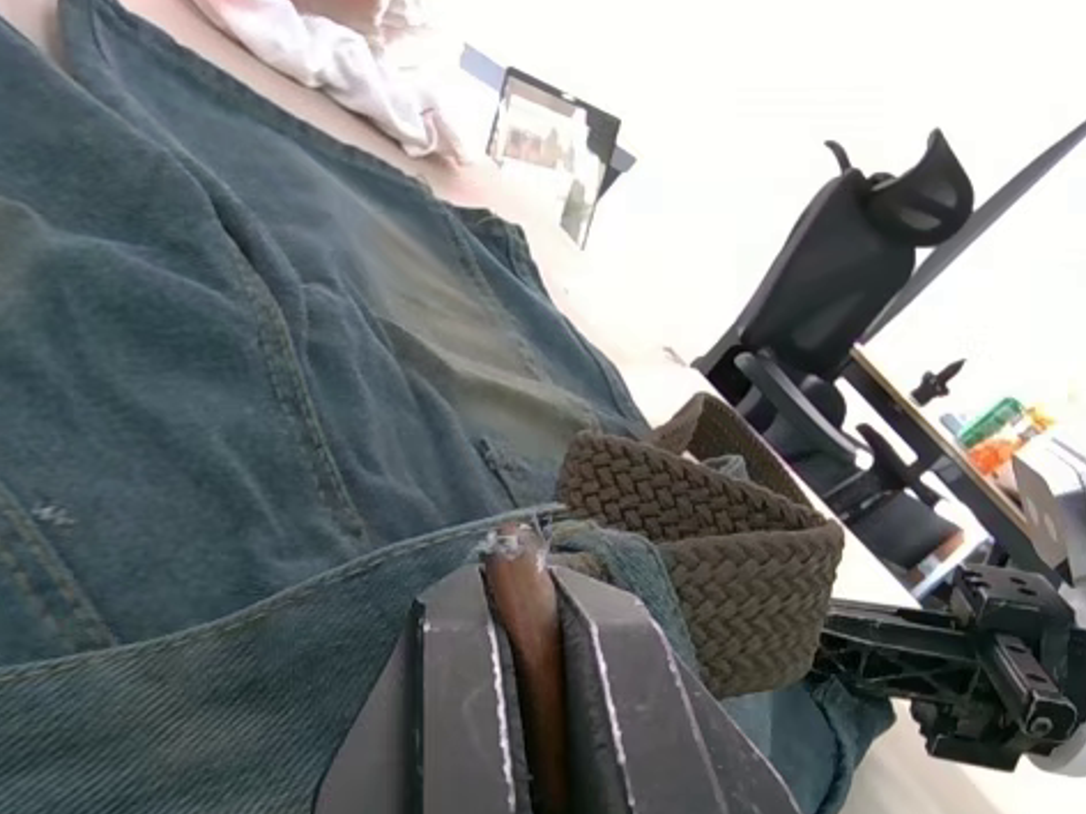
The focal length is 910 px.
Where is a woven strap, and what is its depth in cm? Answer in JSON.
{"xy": [751, 557], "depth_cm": 19.8}
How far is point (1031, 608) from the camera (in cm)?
28.2
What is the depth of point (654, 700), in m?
0.071
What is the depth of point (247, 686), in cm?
15.9
